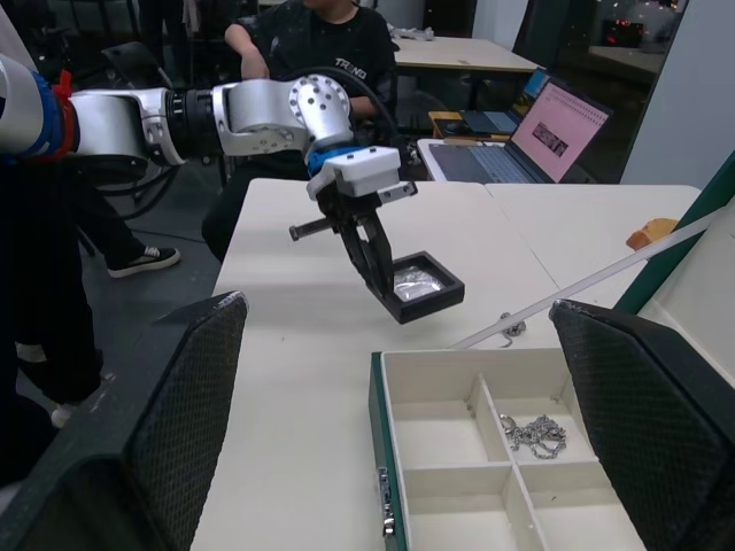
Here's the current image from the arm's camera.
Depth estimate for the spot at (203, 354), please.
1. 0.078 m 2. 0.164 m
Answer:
1.
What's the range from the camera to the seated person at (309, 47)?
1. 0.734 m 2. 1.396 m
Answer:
2.
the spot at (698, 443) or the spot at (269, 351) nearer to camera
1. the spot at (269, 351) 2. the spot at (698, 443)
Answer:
2.
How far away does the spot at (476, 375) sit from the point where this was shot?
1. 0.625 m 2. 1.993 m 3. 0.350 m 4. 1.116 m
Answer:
3.
